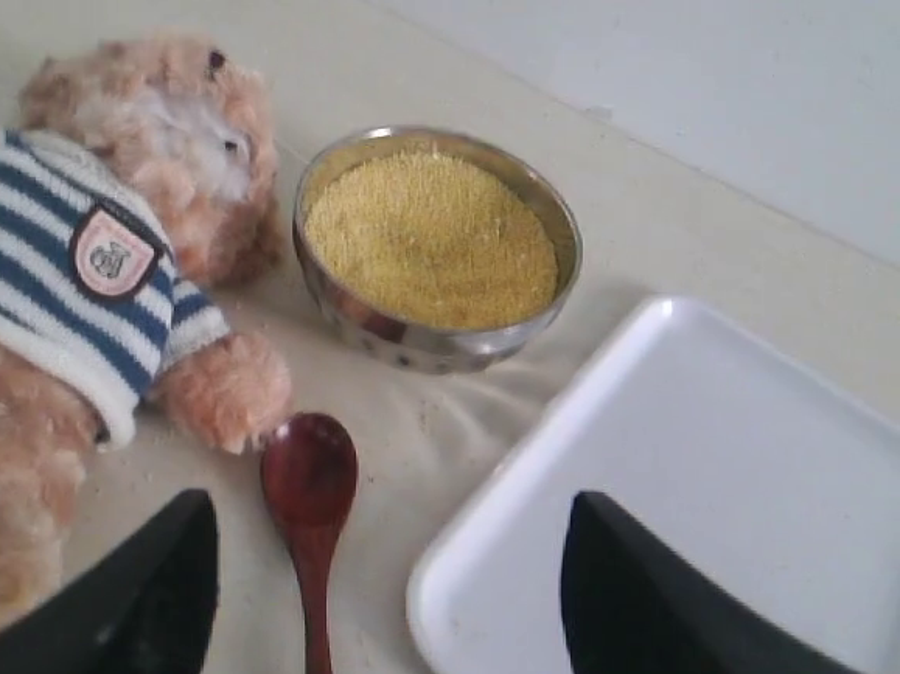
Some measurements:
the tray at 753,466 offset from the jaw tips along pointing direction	23.4 centimetres
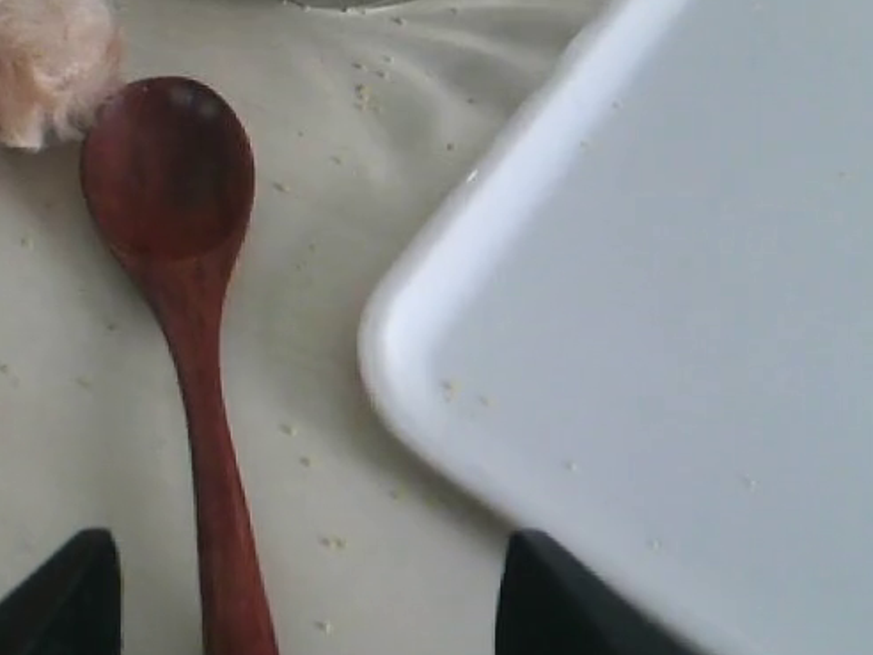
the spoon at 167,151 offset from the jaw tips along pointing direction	11.5 centimetres
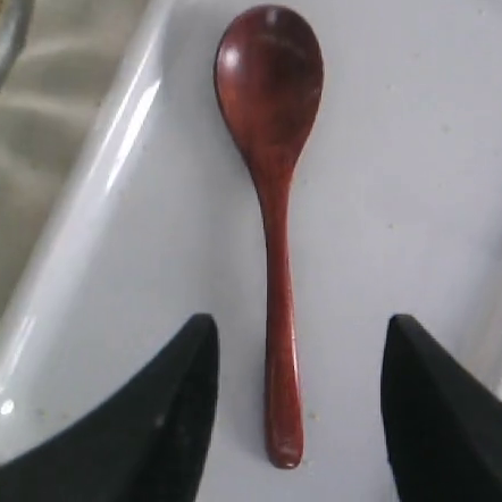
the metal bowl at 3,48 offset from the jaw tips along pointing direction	11.3 centimetres
